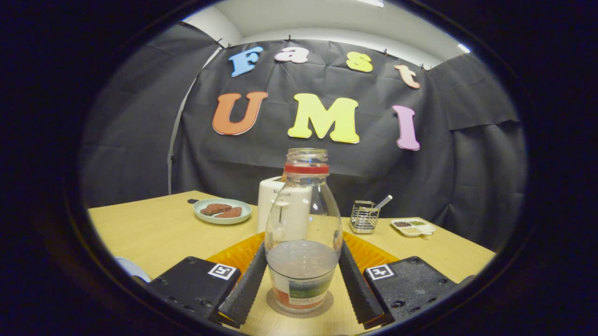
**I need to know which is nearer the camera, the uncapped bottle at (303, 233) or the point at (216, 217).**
The uncapped bottle at (303, 233), it seems.

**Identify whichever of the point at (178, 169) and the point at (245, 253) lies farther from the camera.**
The point at (178, 169) is more distant.

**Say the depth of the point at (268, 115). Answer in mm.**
Close to 680 millimeters.

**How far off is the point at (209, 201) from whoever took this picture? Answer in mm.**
Around 458 millimeters.

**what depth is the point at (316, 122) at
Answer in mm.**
670 millimeters, roughly.

